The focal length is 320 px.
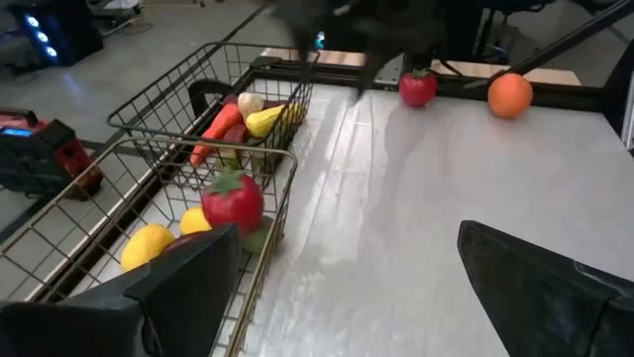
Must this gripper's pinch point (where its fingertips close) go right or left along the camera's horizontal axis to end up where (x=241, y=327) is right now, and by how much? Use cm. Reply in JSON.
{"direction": "left", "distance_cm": 6.7}

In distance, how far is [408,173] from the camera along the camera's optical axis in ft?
1.661

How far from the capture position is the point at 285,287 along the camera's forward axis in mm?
369

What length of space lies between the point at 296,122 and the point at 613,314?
554 millimetres

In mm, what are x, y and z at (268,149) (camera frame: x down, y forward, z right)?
(-35, 353, -56)

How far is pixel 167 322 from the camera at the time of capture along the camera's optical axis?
2.56 inches

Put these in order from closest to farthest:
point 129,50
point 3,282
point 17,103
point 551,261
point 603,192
point 551,261 → point 603,192 → point 3,282 → point 17,103 → point 129,50

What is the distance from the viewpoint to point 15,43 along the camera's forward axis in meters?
2.893

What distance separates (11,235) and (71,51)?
2191 mm

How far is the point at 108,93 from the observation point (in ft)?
8.379

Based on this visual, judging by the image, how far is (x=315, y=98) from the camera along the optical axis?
0.679 metres

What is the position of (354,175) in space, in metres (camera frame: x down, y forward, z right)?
(-0.010, 0.506, 0.054)

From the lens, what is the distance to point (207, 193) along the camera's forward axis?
0.342 meters

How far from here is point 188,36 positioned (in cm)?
345.0

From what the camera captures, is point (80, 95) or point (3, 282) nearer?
point (3, 282)

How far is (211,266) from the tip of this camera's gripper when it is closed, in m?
0.047

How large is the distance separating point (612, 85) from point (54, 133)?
1.986 m

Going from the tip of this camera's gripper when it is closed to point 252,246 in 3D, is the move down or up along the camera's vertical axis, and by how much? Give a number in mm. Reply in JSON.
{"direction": "down", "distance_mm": 58}

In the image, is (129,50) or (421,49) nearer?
(421,49)

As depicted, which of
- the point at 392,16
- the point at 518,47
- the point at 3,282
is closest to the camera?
the point at 392,16

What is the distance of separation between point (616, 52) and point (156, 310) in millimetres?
3754

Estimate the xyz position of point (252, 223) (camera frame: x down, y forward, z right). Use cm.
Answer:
(4.7, 35.6, -7.5)

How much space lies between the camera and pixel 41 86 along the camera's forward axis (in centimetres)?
268.4

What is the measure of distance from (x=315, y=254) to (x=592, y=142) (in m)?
0.528

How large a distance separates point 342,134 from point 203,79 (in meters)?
0.316

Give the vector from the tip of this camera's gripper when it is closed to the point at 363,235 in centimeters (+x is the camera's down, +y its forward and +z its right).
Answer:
(5.2, 31.1, 4.6)
